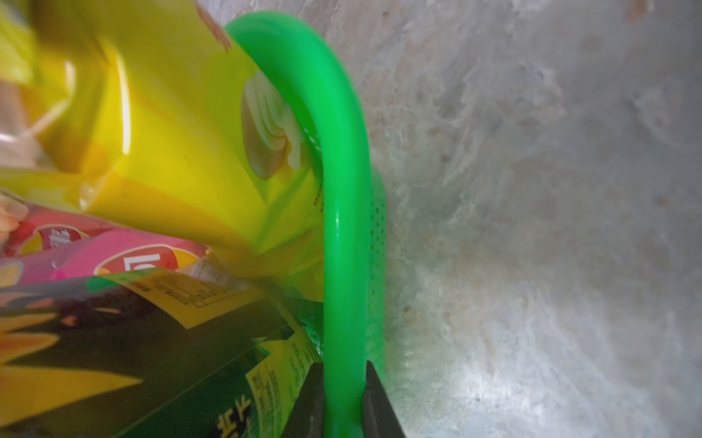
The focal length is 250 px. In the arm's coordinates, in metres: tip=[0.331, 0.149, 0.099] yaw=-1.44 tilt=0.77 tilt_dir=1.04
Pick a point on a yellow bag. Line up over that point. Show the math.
Yellow bag: pixel (176, 151)
Spot straight below the gripper: (419, 311)
Error right in the picture ≈ -0.012 m
Error up in the picture ≈ 0.070 m
Picture right, in the arm's axes = (cos(yaw), sin(yaw)) = (cos(-1.44), sin(-1.44)) = (0.130, -0.991)
Picture up, in the arm's axes = (-sin(yaw), cos(yaw)) = (0.991, 0.130)
Move = error right × picture right + error up × picture up = -0.012 × (0.130, -0.991) + 0.070 × (0.991, 0.130) = (0.068, 0.021) m
Target = tip + move = (0.331, 0.149) + (0.068, 0.021) = (0.399, 0.170) m
Length of the move = √(0.068² + 0.021²) = 0.071 m
Lined up already (within 0.02 m)? 0.071 ≥ 0.02, so no
